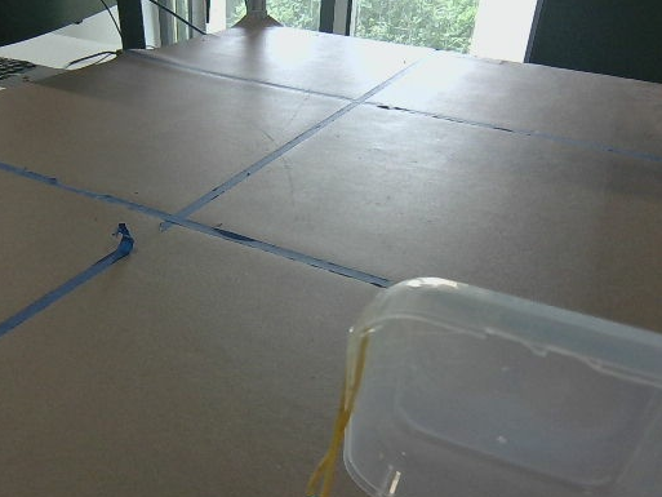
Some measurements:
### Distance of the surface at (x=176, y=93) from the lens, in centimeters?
79.7 cm

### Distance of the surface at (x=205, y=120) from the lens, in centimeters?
71.1 cm

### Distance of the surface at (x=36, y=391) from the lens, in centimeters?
31.4 cm

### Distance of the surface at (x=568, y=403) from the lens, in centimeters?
21.8 cm

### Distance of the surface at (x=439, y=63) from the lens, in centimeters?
103.9 cm

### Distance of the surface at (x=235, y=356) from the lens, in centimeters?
35.1 cm

